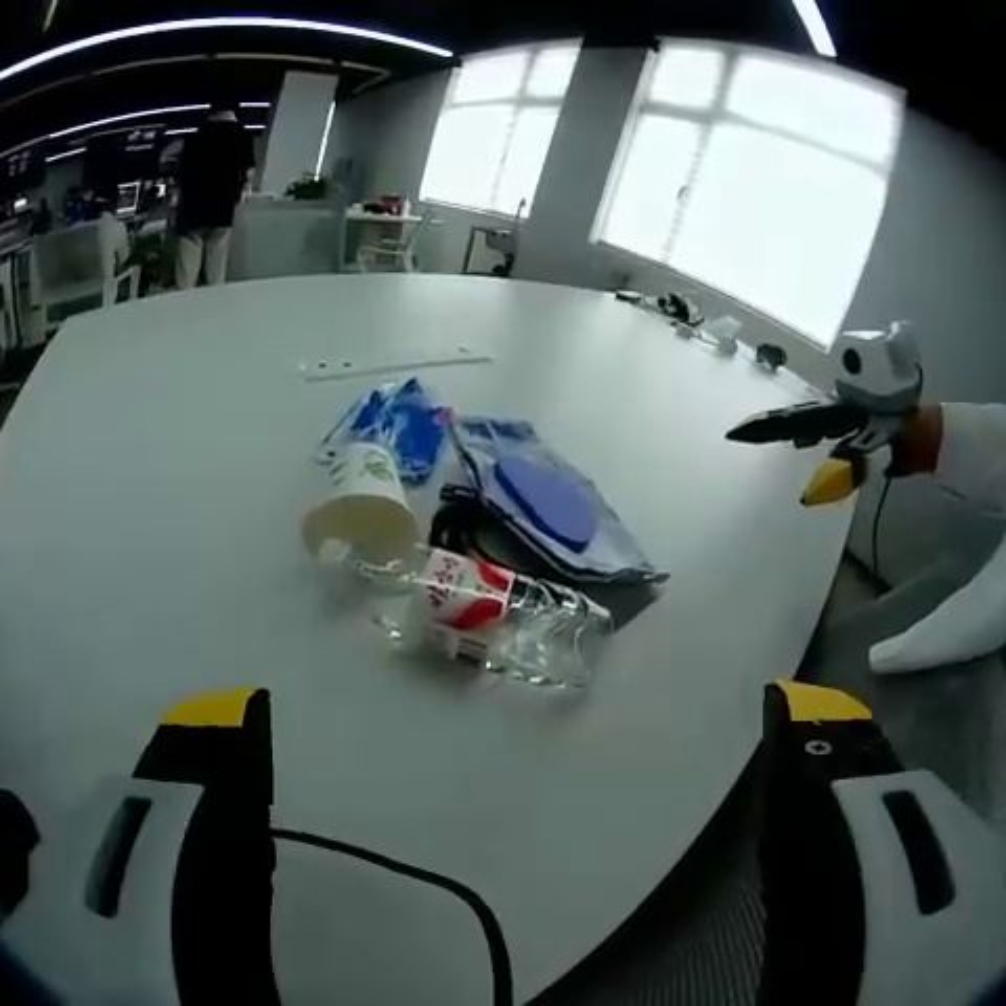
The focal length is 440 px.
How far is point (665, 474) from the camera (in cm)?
50.8
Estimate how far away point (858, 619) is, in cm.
31.7
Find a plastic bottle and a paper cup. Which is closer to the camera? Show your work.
Plastic bottle: pixel (468, 608), depth: about 22.7 cm
Paper cup: pixel (365, 512), depth: about 25.7 cm
Comparison: 22.7 < 25.7
Closer: plastic bottle
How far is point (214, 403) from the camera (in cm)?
39.7
